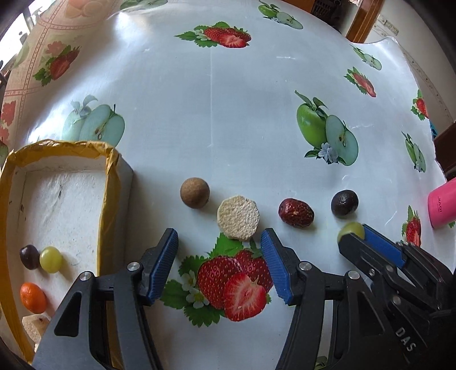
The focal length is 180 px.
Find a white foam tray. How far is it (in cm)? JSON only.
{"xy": [117, 182], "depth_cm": 10.4}
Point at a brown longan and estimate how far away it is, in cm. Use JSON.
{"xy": [195, 193], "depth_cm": 11.5}
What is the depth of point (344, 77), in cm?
18.4
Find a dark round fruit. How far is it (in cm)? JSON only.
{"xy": [344, 203], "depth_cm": 12.1}
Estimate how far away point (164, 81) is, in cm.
14.4
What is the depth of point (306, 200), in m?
0.137
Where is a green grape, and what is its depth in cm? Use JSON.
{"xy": [351, 230], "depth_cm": 11.2}
